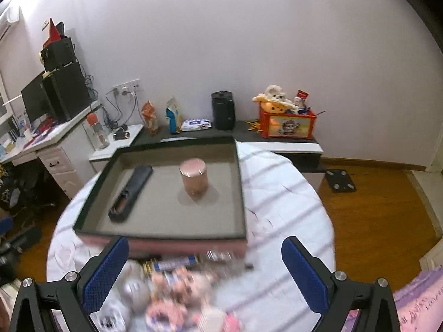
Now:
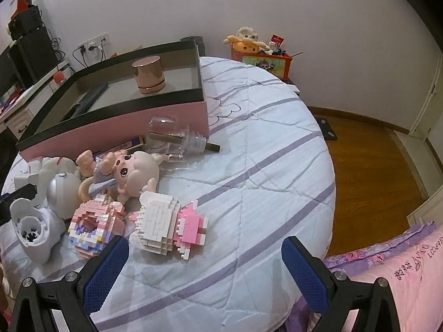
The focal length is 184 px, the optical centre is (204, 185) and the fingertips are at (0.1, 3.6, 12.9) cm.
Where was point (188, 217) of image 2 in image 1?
[231, 320]
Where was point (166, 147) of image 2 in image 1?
[216, 267]
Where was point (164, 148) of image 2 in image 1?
[214, 268]
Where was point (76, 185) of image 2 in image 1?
[148, 291]
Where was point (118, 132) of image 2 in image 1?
[177, 250]
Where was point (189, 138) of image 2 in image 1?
[233, 265]
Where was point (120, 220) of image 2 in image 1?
[185, 317]
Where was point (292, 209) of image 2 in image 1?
[294, 311]
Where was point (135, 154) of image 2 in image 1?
[196, 279]
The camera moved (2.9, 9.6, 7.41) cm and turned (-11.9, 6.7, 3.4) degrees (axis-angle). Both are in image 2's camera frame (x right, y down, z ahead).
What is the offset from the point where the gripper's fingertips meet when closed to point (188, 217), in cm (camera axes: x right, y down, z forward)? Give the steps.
Same point in image 1: (231, 320)
Lens distortion: too large to triangulate
Depth ~ 12.3 cm
Right of the camera = (x - centre x) * depth / focal length = (188 - 204) * 12.3 / 184 = -1.1 cm
Down from the camera = (y - centre y) * depth / focal length = (217 - 185) * 12.3 / 184 = 2.1 cm
Offset = (right, down, depth) - fingertips = (-1.1, 2.1, 12.3) - (0.1, 3.6, 12.9) = (-1.2, -1.5, -0.6) cm
If I closed now, would that point be between the fingertips? maybe
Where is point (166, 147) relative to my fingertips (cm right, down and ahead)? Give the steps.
Same point in image 1: (216, 267)
Lens distortion: too large to triangulate
Depth ~ 16.6 cm
Right of the camera ~ -3.5 cm
Down from the camera ~ -3.6 cm
Offset = (right, down, depth) - fingertips = (-3.5, -3.6, 16.6) - (0.1, 3.6, 12.9) = (-3.6, -7.2, 3.7) cm
If I closed now, would that point be between the fingertips? no
